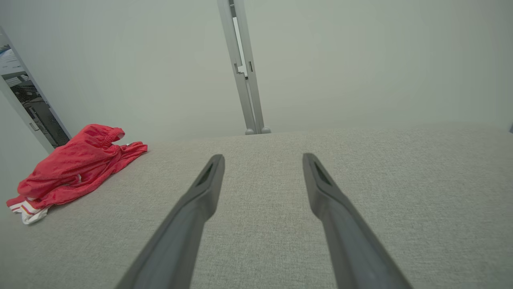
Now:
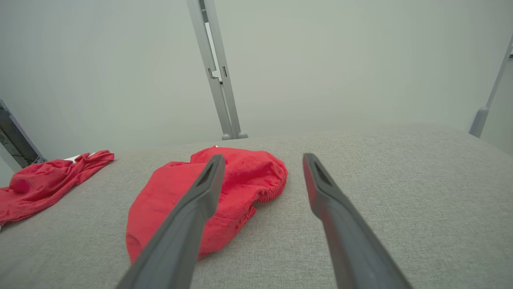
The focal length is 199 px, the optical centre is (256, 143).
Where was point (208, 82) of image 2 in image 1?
[234, 77]
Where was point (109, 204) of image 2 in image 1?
[145, 192]
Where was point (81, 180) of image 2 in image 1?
[118, 168]
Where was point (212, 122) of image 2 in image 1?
[236, 117]
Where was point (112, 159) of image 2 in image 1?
[145, 150]
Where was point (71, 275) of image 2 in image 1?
[114, 256]
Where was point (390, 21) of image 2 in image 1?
[426, 13]
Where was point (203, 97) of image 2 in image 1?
[228, 92]
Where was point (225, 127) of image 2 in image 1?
[249, 122]
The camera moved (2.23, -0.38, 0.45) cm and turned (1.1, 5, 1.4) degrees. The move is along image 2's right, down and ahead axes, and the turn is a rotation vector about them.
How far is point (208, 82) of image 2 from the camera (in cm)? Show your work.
Same point in image 1: (234, 77)
Lens distortion: small
With the camera's turn undone = (234, 77) rotated by (-1.1, -5, -1.4) degrees = (215, 81)
Shift in x = 215 - 208 = 7 px, too small to triangulate
Depth ~ 72.2 cm
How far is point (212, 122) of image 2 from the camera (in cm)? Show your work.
Same point in image 1: (236, 117)
Lens distortion: small
With the camera's turn undone = (236, 117) rotated by (-1.1, -5, -1.4) degrees = (218, 121)
Shift in x = 218 - 212 = 6 px, too small to triangulate
Depth ~ 79.7 cm
